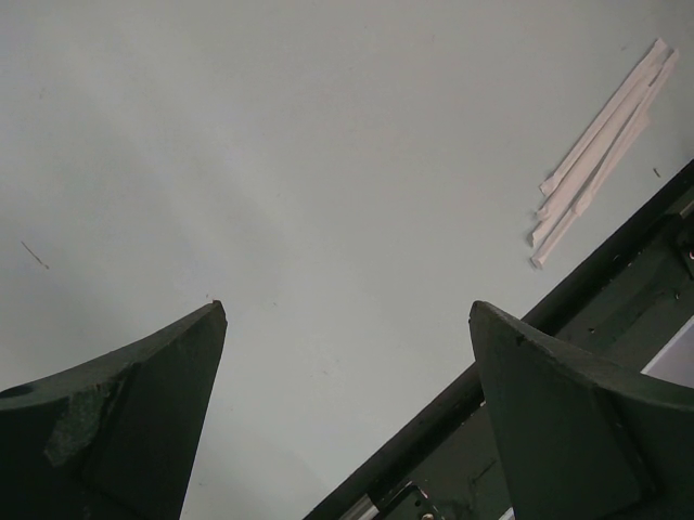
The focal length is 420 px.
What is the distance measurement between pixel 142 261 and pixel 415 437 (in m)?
0.30

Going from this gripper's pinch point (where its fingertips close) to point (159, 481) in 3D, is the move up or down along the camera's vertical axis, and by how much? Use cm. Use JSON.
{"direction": "down", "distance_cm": 3.5}

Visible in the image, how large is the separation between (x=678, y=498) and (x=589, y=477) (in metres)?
0.02

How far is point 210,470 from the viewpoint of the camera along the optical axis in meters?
0.35

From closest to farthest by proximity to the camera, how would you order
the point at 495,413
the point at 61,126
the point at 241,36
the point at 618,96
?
the point at 495,413
the point at 61,126
the point at 241,36
the point at 618,96

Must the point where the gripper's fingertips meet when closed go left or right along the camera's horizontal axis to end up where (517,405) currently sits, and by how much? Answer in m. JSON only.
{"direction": "right", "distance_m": 0.045}

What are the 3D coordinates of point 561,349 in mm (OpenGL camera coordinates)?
(50, -21, -100)

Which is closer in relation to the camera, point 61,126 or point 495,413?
point 495,413

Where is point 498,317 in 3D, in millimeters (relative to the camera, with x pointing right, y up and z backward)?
(43, -16, -124)

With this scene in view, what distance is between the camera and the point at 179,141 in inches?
13.01

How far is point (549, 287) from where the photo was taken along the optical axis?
17.84 inches

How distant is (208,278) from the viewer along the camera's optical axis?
34.4 cm

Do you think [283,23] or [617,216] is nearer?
[283,23]

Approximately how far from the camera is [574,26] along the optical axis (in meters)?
0.44

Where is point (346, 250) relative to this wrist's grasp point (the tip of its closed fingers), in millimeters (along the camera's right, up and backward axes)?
(-2, 29, -230)

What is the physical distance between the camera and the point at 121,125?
0.32m

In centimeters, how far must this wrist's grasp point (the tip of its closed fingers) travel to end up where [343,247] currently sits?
23.1

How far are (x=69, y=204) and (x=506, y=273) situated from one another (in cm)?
39.2

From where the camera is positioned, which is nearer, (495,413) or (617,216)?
(495,413)

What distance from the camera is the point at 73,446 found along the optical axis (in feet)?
0.23

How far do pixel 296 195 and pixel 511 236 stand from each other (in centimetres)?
22.5

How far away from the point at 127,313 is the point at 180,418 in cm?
24.9

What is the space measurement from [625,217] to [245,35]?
444 mm

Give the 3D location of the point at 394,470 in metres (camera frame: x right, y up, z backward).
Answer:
(0.043, -0.204, -0.414)

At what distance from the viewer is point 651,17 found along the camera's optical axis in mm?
474

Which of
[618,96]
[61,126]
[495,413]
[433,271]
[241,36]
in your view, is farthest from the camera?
[618,96]

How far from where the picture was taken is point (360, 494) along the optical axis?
40.3cm
